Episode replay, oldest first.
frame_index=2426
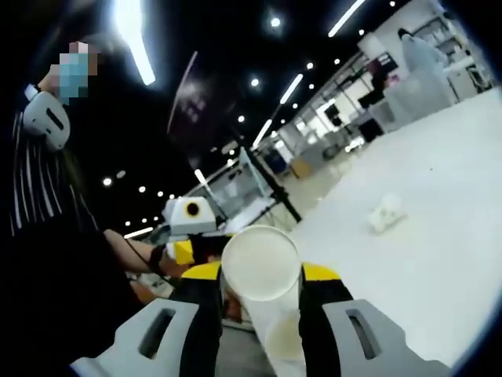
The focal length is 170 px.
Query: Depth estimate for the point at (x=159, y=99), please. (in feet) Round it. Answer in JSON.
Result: {"value_ft": 7}
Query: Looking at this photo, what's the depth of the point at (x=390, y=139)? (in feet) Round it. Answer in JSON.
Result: {"value_ft": 2}
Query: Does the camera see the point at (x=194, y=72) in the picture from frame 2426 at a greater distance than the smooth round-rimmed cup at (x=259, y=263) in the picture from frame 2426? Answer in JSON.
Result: {"value": true}
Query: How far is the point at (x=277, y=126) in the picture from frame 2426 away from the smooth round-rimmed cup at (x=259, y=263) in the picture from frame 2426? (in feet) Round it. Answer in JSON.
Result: {"value_ft": 18}
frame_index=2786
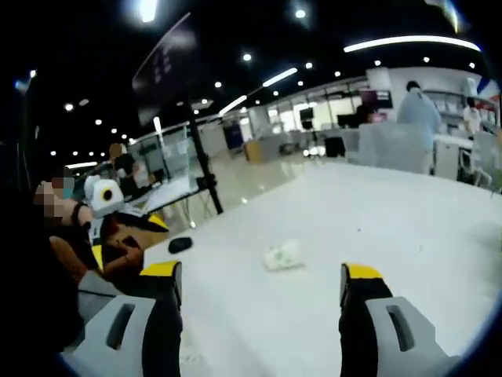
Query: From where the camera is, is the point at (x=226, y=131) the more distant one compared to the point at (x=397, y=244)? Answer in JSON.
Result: {"value": true}
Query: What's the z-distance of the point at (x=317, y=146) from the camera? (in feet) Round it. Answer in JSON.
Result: {"value_ft": 16}
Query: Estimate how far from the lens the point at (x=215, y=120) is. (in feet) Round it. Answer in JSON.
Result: {"value_ft": 17}
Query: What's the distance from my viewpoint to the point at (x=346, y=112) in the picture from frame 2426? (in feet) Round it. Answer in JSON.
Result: {"value_ft": 14}
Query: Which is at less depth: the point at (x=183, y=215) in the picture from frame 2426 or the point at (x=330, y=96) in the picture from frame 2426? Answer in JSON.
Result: {"value": "point at (x=183, y=215) in the picture from frame 2426"}
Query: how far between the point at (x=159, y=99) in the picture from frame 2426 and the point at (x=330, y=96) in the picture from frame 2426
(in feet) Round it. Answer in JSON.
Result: {"value_ft": 16}
